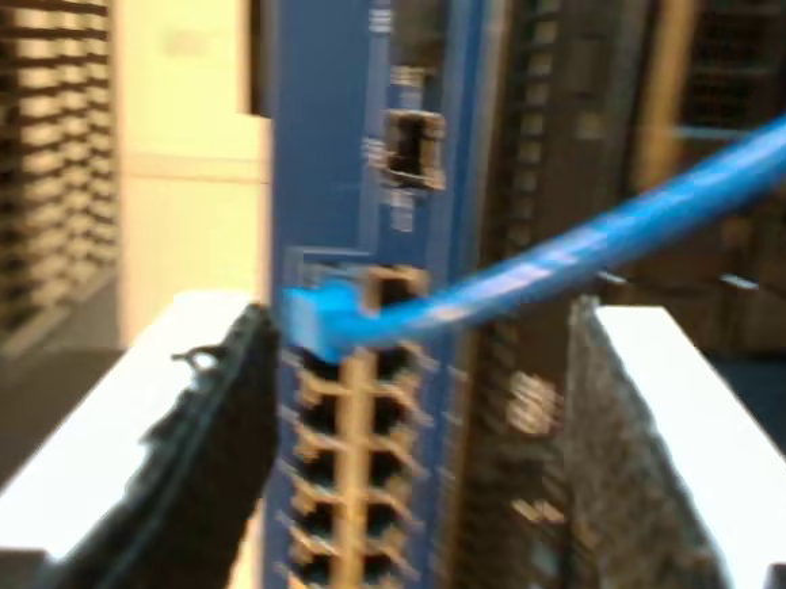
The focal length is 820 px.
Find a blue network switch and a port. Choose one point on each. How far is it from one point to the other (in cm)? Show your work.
Blue network switch: at (377, 138), depth ≈ 17.1 cm
Port: at (414, 132), depth ≈ 17.0 cm
Difference in the image plane ≈ 0.8 cm
Depth difference = 17.1 − 17.0 = 0.1 cm
Total distance = √(difference in the image plane² + depth difference²) = √(0.8² + 0.1²) = 0.8 cm
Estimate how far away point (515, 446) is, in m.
0.188
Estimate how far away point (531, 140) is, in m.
0.163
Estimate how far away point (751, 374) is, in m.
0.184
